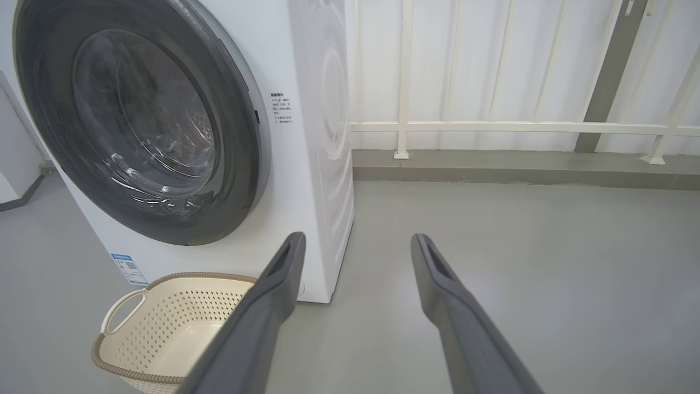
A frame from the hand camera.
The range from the camera to the spot at column 103, row 38 is 16.7 inches.
The spot at column 488, row 128 and the spot at column 149, row 354 sit about 53.4 inches from each other.
Straight-line distance, the spot at column 535, row 98 to the spot at column 406, row 114: 21.8 inches.
The z-distance from the camera to the spot at column 488, row 128 is 46.3 inches.
From the spot at column 103, row 38 to the spot at column 173, row 37 it is 6.9 inches.
The range from the camera to the spot at column 173, row 37 is 14.4 inches.
The scene depth at the spot at column 406, row 114 is 44.8 inches.
